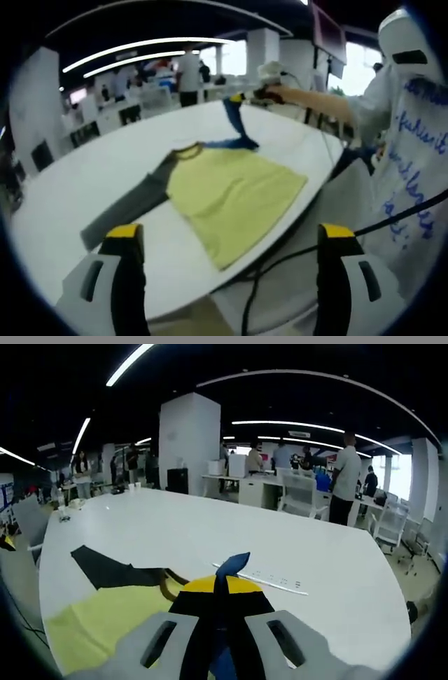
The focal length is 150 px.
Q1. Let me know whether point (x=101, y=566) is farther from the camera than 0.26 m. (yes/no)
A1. yes

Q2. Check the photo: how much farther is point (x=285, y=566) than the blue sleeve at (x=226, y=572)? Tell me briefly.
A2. Around 0.28 m, I think.

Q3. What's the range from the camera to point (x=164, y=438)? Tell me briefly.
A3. About 2.83 m from the camera.

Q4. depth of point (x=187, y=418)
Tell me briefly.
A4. About 2.45 m.

